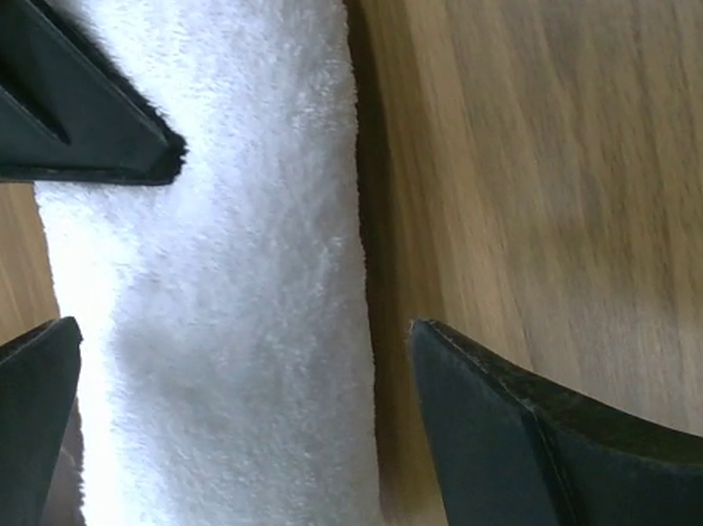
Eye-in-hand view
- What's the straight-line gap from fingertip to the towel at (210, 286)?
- 23 millimetres
